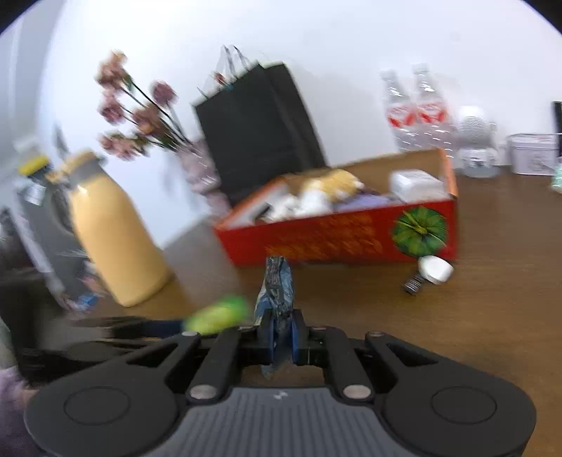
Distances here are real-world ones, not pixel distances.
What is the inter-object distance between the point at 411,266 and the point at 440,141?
30.4 cm

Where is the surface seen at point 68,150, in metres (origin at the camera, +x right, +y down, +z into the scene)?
(-1.700, -0.826, 1.455)

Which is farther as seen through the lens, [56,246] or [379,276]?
[56,246]

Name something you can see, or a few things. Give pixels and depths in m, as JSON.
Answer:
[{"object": "white speaker", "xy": [474, 141], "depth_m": 0.334}, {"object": "black paper bag", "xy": [260, 130], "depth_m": 0.504}, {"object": "box", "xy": [337, 236], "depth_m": 0.275}, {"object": "blue snack bag", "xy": [276, 292], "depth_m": 0.124}, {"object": "yellow bottle", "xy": [112, 236], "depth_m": 0.400}, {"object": "light bulb", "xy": [430, 272], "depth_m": 0.210}]

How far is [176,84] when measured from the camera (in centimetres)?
65.5

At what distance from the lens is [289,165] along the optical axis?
513mm

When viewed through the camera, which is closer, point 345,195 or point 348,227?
point 348,227

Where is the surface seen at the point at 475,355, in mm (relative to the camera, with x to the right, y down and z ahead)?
(134, 70, 133)

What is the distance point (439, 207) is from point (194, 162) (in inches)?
24.28

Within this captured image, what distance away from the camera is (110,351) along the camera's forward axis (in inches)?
5.88

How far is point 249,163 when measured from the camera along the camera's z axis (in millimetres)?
566

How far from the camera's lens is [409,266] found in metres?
0.245

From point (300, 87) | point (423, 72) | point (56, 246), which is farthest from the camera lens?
point (56, 246)

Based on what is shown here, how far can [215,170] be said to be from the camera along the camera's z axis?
632mm

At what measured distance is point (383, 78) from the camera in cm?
38.4

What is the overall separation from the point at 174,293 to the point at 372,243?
1.057 ft

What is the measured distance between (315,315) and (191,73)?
0.756 m

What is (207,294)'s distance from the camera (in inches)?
14.29
